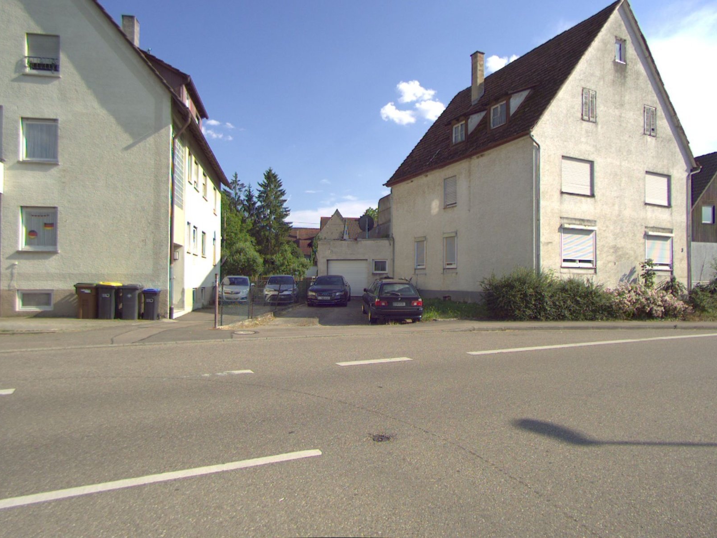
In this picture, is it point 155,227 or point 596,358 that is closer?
point 596,358

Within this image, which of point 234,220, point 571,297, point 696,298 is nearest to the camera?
point 571,297

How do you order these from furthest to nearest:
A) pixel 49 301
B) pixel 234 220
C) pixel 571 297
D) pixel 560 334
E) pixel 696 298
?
1. pixel 234 220
2. pixel 696 298
3. pixel 571 297
4. pixel 49 301
5. pixel 560 334

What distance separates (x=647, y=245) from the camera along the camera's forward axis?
20086 mm

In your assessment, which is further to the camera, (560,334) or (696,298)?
(696,298)

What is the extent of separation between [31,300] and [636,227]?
23.3 meters

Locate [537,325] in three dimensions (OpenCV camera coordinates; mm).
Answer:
(5297, 1626, 13321)

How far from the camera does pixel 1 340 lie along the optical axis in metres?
8.39

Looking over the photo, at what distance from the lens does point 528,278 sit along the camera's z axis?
15289 millimetres

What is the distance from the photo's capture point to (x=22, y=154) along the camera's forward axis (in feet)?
44.5

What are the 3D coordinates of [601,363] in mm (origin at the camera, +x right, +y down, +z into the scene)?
(4164, 1561, 7723)

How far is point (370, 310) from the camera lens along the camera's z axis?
14799 millimetres

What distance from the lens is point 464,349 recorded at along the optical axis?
8.84m

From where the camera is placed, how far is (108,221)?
1385cm

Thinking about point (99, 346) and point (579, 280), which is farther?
point (579, 280)

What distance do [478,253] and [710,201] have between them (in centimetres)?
2278

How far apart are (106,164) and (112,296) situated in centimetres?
405

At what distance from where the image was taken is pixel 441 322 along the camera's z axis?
1321cm

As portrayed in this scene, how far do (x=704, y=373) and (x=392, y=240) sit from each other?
1884 centimetres

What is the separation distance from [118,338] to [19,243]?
7.51 metres

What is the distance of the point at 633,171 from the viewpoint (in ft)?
64.5

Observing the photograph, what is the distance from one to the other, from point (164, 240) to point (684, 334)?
15.1 m

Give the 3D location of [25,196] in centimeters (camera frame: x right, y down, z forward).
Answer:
(-1039, -218, 1341)
